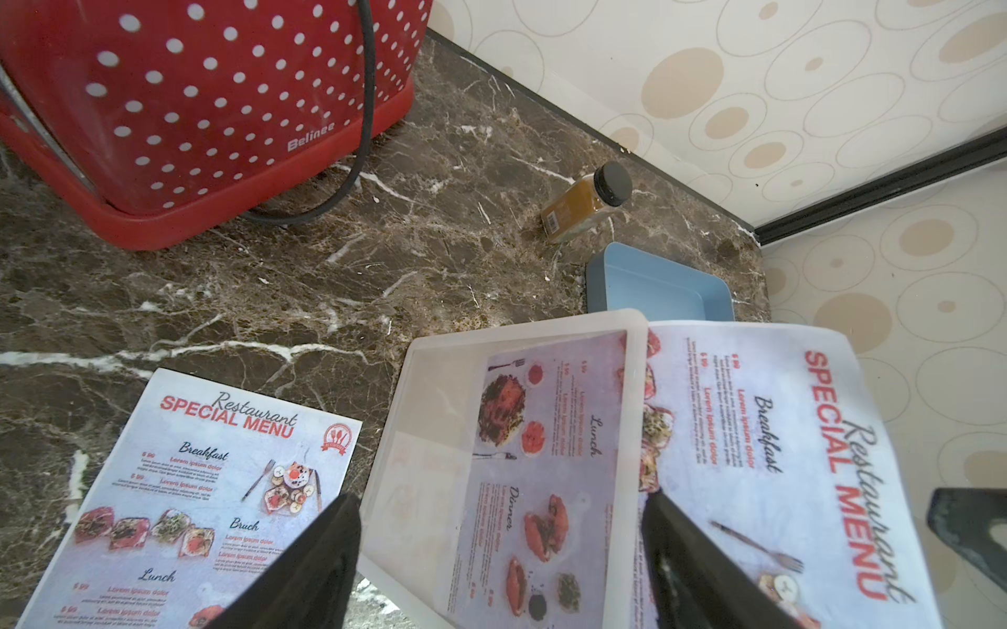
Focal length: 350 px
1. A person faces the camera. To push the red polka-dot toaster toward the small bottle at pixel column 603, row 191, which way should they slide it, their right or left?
Left.
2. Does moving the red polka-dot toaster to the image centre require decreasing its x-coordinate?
No.
